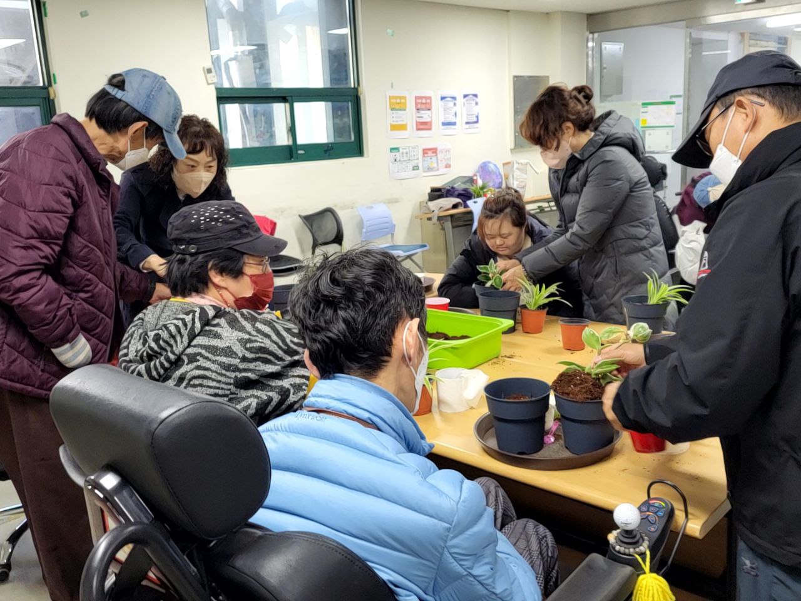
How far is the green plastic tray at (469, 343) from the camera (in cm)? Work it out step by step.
Opposite edges: (426, 325), (513, 325)
Physical size ~ 28.3 cm
Apparent size = 513 - 426 = 87 px
Focal length ~ 690 px
Depth = focal length * physical size / apparent size = 690 * 28.3 / 87 = 224.4 cm
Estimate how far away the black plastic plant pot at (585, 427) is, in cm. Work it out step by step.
Opposite edges: (584, 401), (584, 454)
Physical size ~ 11.6 cm
Apparent size = 454 - 401 = 53 px
Depth = focal length * physical size / apparent size = 690 * 11.6 / 53 = 151.0 cm
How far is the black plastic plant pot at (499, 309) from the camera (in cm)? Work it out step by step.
Opposite edges: (506, 290), (506, 332)
Physical size ~ 15.6 cm
Apparent size = 332 - 290 = 42 px
Depth = focal length * physical size / apparent size = 690 * 15.6 / 42 = 256.3 cm
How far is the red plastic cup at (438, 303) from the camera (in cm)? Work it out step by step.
Opposite edges: (425, 302), (449, 304)
Physical size ~ 9.0 cm
Apparent size = sqrt((449 - 425)**2 + (304 - 302)**2) = 24 px
Depth = focal length * physical size / apparent size = 690 * 9.0 / 24 = 258.8 cm
